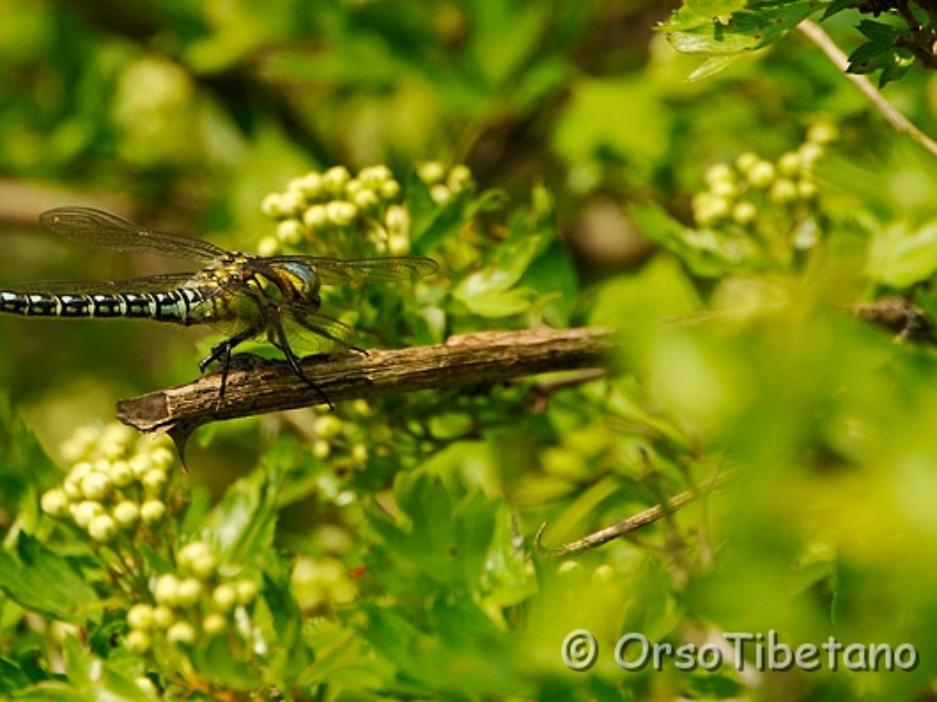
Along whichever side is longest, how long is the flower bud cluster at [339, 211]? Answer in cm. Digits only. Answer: 3.0
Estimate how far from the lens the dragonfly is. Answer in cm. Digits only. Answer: 31.8
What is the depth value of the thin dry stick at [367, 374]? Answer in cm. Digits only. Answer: 28.6
